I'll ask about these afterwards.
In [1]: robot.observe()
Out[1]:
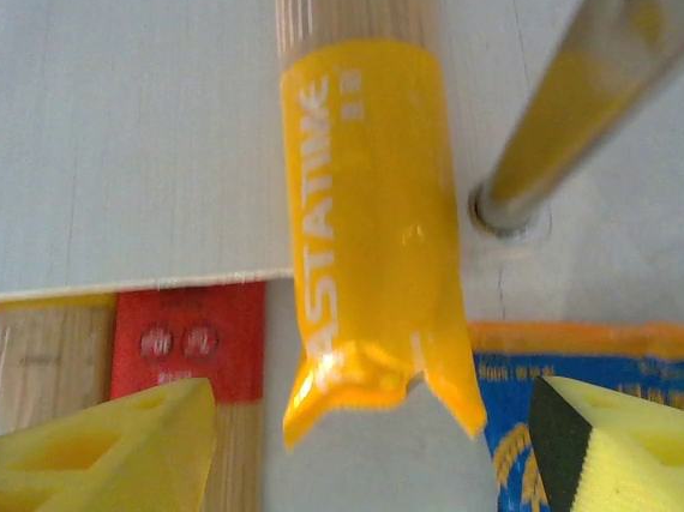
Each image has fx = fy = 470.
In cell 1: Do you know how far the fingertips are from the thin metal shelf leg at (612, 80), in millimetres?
About 77 mm.
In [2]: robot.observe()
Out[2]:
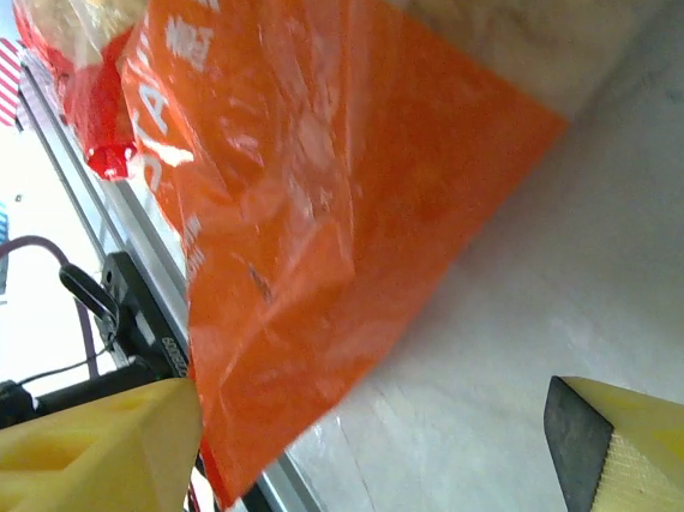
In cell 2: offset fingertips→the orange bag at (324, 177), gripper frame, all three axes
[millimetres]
11 mm left, then 35 mm up, then 33 mm forward.
